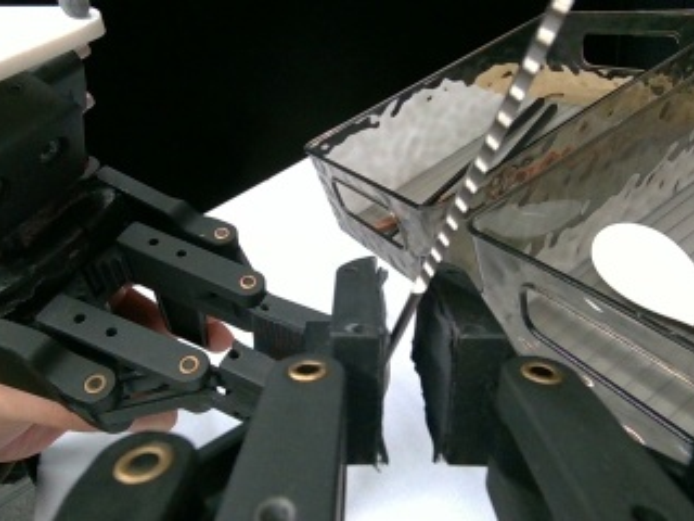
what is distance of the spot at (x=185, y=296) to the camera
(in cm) 15.5 centimeters from the camera.
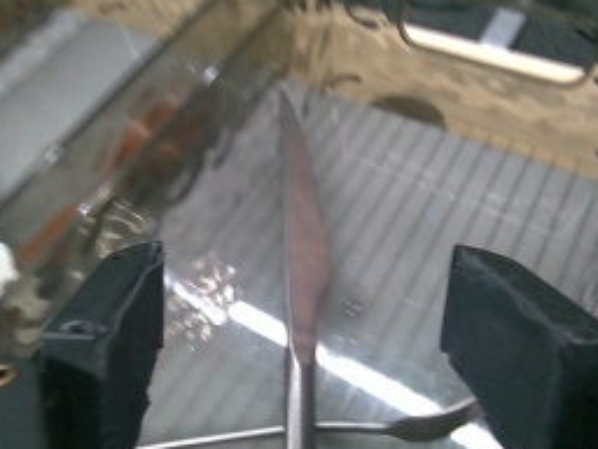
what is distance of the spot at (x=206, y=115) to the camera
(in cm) 23.5 centimeters from the camera.
